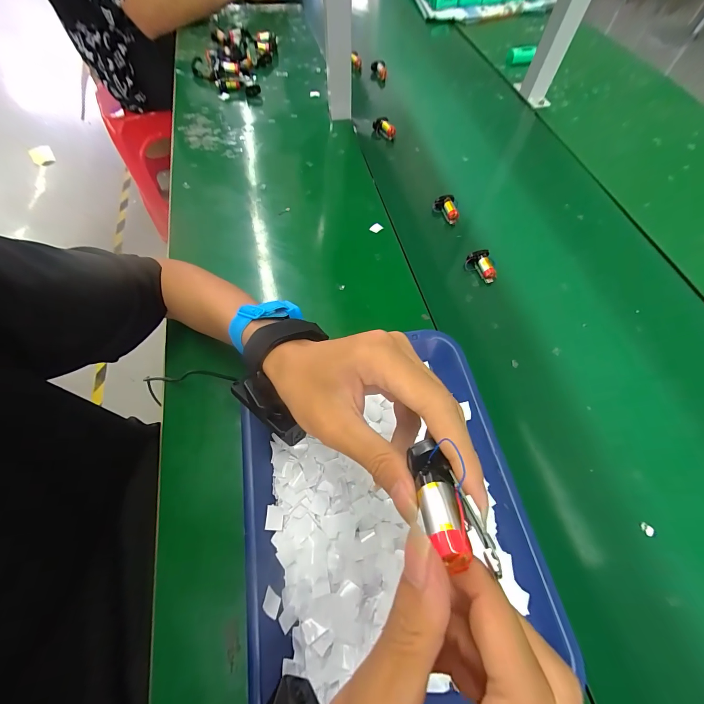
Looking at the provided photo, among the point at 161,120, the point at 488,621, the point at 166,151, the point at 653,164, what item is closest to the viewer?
the point at 488,621

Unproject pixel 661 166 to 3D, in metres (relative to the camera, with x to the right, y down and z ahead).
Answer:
(0.575, -0.345, 0.573)

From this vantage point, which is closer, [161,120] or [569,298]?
[569,298]

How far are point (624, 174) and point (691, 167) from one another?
0.413ft

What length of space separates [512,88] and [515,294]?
558 mm

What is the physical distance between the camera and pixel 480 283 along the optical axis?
46.0 cm

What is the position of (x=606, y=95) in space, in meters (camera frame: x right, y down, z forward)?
(0.557, -0.561, 0.673)

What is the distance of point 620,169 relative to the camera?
0.58 m

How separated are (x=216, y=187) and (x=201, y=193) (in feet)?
0.09

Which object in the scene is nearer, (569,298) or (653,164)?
(569,298)

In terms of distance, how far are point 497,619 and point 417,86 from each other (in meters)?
1.02

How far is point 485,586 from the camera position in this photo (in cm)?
10.6

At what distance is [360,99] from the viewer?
2.630 ft

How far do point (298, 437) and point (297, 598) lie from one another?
14.1 centimetres

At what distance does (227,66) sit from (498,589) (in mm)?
898

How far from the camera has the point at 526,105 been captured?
2.241ft

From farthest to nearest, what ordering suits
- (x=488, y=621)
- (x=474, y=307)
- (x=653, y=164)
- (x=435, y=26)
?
(x=435, y=26) > (x=653, y=164) > (x=474, y=307) > (x=488, y=621)

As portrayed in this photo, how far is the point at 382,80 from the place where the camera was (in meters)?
0.74

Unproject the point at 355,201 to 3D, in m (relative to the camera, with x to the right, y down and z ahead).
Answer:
(0.005, -0.254, 0.521)

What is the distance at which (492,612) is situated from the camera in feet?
0.33

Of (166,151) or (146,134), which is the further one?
(166,151)

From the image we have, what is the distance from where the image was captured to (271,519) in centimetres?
27.8

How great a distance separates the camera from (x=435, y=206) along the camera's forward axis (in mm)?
519
